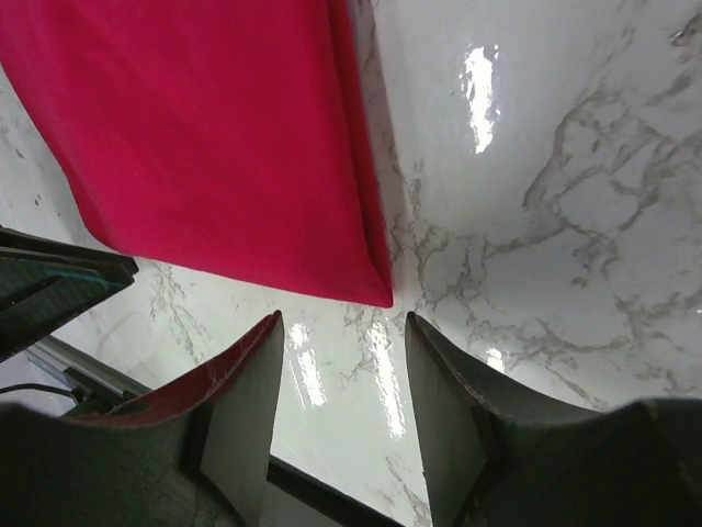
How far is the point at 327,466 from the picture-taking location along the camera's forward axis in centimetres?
25.7

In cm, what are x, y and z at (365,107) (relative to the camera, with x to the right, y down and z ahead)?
(0.5, -4.9, 13.3)

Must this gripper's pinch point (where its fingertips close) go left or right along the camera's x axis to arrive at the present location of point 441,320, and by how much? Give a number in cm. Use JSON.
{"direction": "right", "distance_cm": 3.5}

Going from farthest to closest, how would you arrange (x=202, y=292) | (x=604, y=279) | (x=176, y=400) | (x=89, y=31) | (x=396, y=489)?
(x=202, y=292), (x=396, y=489), (x=89, y=31), (x=604, y=279), (x=176, y=400)

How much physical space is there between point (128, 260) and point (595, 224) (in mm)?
267

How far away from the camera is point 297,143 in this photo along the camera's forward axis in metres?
0.135

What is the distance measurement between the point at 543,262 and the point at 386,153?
58 millimetres

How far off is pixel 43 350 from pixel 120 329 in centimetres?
32.3

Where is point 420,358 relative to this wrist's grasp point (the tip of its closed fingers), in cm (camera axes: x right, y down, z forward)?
(2.2, 0.5, -2.9)

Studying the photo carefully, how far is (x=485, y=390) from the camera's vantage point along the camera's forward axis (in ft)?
0.272

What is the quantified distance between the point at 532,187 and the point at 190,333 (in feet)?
0.783

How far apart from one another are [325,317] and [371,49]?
11.1cm

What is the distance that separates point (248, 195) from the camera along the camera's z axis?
0.159m

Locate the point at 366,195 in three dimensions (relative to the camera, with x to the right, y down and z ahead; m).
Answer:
(0.006, -0.023, 0.143)

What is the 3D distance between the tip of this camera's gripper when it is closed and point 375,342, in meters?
0.035

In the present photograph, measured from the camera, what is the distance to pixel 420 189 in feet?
0.441

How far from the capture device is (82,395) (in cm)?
50.6

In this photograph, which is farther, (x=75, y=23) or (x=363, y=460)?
(x=363, y=460)

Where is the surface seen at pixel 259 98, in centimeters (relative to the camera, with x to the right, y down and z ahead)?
(-2.8, -5.2, 13.5)

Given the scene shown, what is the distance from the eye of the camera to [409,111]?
12.5 cm

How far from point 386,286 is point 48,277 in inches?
7.66

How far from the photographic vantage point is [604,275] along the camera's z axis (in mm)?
114

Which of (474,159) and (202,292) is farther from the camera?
(202,292)

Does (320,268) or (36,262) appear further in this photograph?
(36,262)

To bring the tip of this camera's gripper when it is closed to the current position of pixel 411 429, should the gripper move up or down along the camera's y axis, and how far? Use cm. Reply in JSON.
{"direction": "down", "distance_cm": 5.4}

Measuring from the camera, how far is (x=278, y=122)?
0.444 feet

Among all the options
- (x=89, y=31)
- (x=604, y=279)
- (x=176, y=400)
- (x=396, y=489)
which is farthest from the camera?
(x=396, y=489)
